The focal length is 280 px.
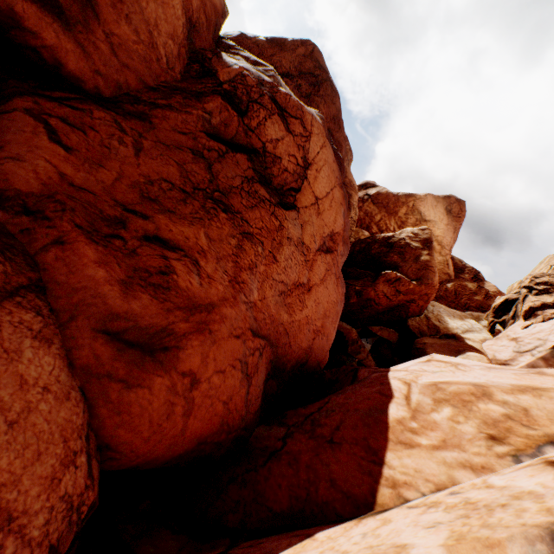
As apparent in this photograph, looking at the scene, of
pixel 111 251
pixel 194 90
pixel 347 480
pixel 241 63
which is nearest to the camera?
pixel 111 251

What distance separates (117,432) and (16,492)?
1544 mm

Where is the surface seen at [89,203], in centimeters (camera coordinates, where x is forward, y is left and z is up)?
(594, 402, 157)

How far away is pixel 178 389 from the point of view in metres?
5.66

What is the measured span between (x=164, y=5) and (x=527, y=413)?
54.5 ft

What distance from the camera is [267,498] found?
6586 mm

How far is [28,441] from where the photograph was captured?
3797mm

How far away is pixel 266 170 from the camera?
39.0 ft

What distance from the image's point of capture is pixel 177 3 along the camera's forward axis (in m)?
10.5

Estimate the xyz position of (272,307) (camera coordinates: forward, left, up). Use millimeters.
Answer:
(9633, 166, -1069)

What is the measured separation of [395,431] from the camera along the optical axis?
22.7 feet

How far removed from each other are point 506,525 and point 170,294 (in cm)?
608

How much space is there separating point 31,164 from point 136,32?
654cm

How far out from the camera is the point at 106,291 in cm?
506

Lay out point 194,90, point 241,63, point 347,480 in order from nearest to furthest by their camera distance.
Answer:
point 347,480
point 194,90
point 241,63

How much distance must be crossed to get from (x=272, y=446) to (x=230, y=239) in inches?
242

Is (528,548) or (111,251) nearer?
(528,548)

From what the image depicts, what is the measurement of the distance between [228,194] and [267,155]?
3.95 metres

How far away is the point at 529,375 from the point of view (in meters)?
7.87

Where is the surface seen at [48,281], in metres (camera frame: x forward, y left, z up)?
(4.84, 4.00, -0.08)

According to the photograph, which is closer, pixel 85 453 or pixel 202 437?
pixel 85 453

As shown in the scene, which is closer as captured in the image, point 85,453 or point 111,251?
point 85,453

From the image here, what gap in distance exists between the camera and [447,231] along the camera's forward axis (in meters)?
43.8
